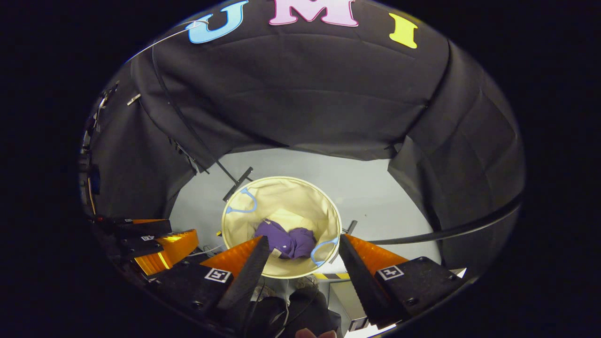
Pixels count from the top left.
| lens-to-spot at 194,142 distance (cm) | 85.2 |
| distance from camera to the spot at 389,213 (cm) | 77.8 |
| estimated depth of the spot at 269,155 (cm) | 101.7 |
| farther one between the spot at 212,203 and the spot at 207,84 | spot at 212,203 |
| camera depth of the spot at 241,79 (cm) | 50.9 |
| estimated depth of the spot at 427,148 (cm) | 68.4 |
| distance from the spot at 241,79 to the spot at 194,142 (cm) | 64.1 |
